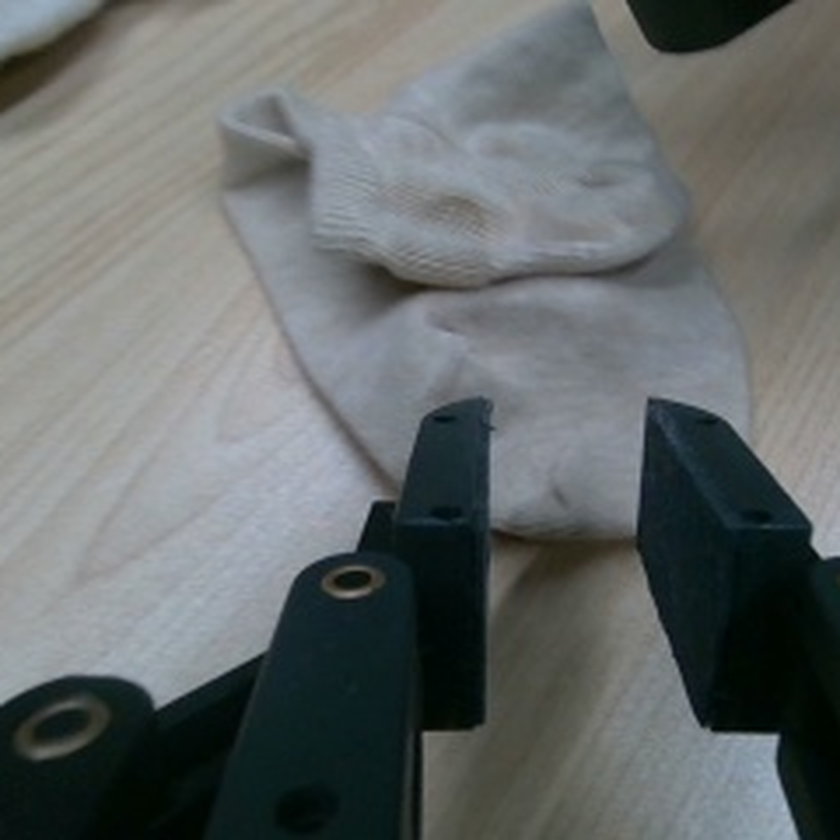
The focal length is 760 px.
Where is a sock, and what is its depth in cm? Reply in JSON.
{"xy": [523, 299], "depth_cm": 12.5}
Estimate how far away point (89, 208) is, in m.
0.156
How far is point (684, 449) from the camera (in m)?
0.083
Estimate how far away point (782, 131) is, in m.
0.178
